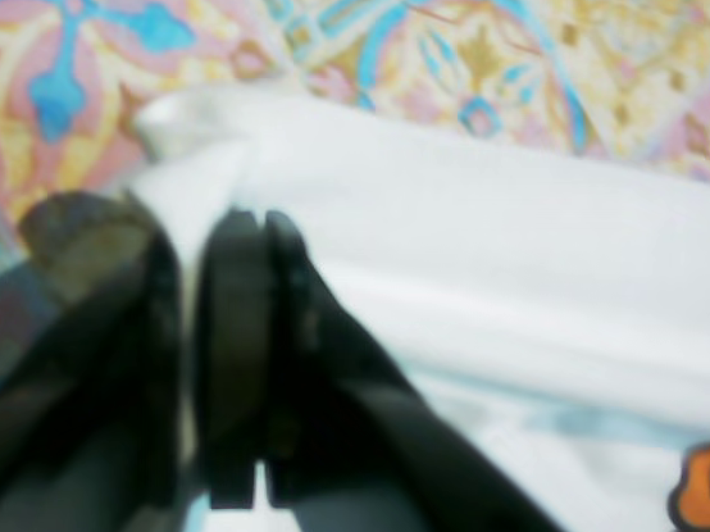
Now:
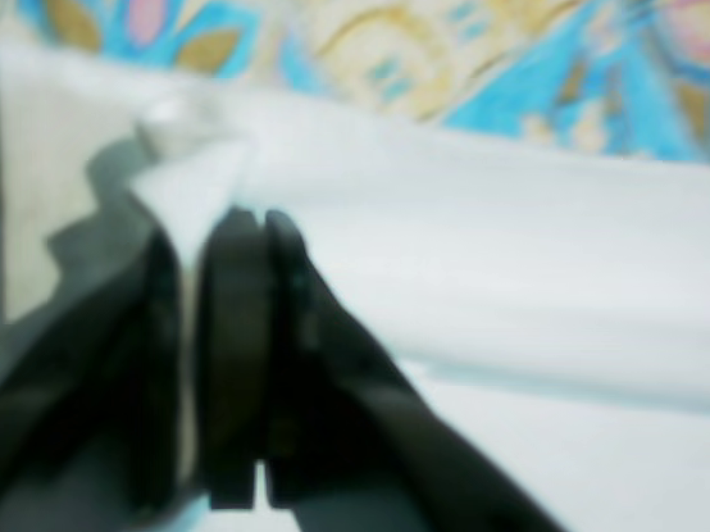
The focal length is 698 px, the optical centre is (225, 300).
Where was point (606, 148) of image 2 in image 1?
hidden
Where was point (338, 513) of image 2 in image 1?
on the gripper
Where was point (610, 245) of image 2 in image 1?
out of view
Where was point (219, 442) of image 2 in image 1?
on the gripper
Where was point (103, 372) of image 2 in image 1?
on the gripper
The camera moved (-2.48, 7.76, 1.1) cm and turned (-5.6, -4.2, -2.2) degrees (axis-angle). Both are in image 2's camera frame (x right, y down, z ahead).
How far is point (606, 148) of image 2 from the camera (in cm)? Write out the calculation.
Match in image 1: hidden, so can't triangulate
Depth by eye ≈ 18.6 cm
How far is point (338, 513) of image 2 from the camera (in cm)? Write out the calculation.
Match in image 1: it moves with the camera, so can't triangulate
Depth by eye ≈ 8.6 cm
